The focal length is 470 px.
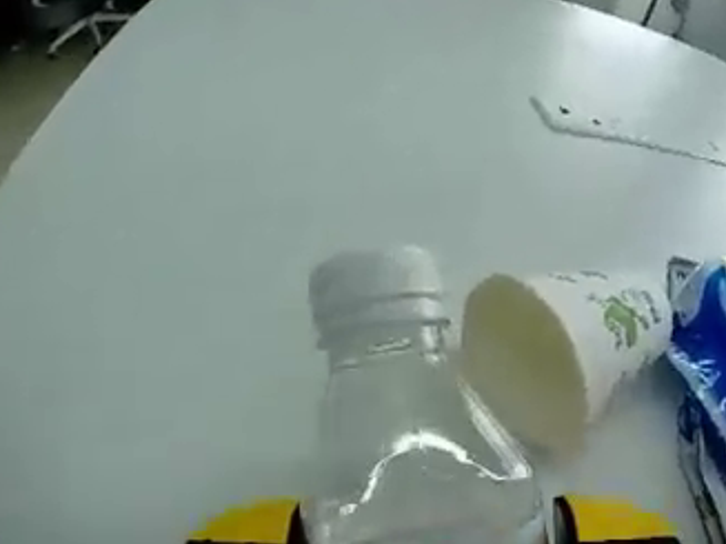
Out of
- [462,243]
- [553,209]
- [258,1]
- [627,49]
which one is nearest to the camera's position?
[462,243]

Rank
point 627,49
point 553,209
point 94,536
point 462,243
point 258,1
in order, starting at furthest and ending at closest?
point 627,49, point 258,1, point 553,209, point 462,243, point 94,536

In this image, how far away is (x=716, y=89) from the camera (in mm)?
638

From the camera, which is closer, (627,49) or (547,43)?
(547,43)

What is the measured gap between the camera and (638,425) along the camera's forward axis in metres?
0.19

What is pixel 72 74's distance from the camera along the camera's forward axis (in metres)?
1.91

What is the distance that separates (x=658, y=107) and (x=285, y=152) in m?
0.47

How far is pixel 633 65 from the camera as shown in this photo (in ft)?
1.91

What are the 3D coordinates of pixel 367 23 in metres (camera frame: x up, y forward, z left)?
(0.295, 0.502, 0.004)

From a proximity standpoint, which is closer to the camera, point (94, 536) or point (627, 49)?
point (94, 536)

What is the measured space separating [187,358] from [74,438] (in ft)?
0.21

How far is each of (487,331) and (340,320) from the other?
0.10 m

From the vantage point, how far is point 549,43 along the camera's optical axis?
1.838 ft

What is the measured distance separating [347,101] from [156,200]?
0.17 m

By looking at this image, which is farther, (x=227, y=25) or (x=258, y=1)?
(x=258, y=1)

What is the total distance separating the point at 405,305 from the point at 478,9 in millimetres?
681

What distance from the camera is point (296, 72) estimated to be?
0.39m

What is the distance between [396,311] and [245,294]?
149mm

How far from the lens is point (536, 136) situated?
1.196ft

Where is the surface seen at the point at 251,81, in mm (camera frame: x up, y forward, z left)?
(163, 373, 99)

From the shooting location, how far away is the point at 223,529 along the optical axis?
0.09 meters

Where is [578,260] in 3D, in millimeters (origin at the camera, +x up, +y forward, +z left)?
(8, 268, -132)

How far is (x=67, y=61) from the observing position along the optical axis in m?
2.02
